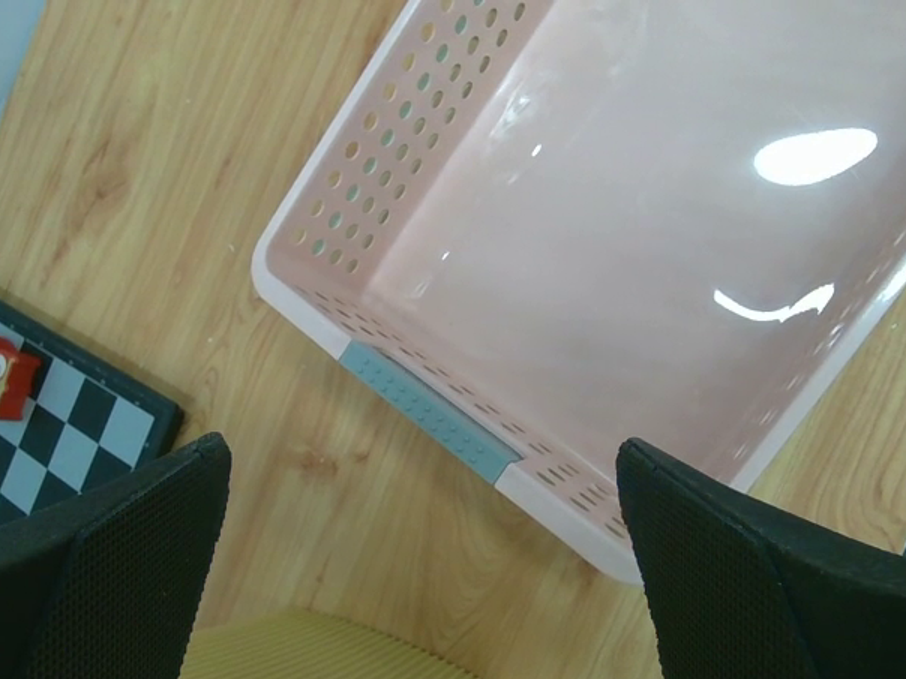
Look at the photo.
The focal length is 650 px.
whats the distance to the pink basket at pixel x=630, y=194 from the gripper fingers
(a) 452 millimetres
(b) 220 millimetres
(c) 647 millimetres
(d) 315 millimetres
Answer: b
